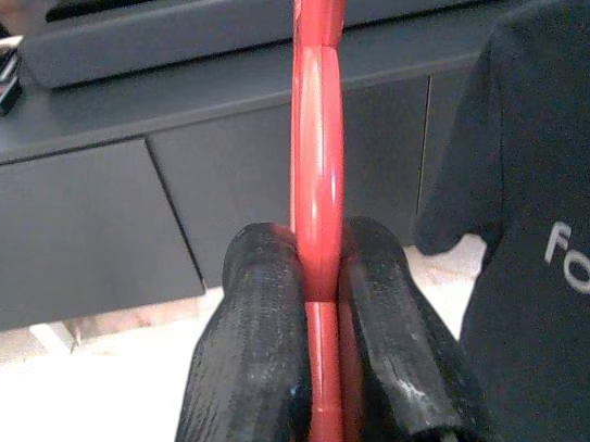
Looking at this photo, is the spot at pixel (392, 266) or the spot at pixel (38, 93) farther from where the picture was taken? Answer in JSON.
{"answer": "spot at pixel (38, 93)"}
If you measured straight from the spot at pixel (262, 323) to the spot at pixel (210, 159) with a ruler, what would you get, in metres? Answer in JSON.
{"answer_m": 0.572}
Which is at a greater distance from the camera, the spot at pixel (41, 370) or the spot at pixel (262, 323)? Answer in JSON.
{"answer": "spot at pixel (41, 370)"}
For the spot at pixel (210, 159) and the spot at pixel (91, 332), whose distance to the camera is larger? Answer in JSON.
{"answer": "spot at pixel (91, 332)"}
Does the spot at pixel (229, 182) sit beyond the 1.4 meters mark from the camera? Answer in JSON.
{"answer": false}
